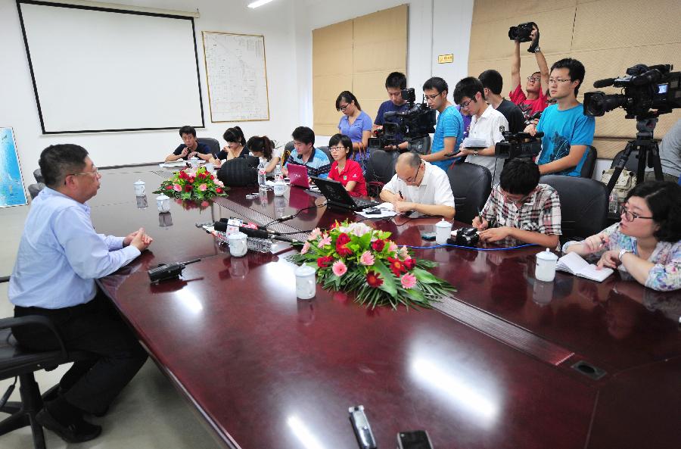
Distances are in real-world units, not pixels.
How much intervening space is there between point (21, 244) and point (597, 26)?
4.52 meters

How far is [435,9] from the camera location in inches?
202

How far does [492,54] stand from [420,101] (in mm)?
1223

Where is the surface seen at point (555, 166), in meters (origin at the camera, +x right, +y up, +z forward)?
(1.32, 0.35, 2.60)

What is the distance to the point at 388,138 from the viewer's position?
142 inches

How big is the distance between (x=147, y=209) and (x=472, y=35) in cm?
392

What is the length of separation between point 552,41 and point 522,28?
67 cm

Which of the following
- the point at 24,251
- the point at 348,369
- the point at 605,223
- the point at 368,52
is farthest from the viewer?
the point at 368,52

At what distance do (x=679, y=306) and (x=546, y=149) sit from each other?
5.43 feet

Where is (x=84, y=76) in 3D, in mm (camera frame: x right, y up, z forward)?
(-3500, 2016, 5758)

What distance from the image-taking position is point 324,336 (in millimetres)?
1201

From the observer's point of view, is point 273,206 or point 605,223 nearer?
point 605,223

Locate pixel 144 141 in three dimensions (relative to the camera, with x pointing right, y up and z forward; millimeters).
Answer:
(-2969, 1258, 6371)

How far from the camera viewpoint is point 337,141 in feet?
10.7

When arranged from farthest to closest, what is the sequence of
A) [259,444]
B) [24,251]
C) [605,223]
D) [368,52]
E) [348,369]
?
[368,52]
[605,223]
[24,251]
[348,369]
[259,444]

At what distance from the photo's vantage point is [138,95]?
6207mm

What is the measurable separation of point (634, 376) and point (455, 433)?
0.51 metres

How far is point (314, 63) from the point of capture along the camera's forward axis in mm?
7254

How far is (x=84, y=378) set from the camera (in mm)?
1681

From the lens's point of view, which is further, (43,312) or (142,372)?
(142,372)

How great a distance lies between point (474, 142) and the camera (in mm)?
3051

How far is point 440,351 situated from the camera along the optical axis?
1118mm

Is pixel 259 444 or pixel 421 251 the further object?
pixel 421 251
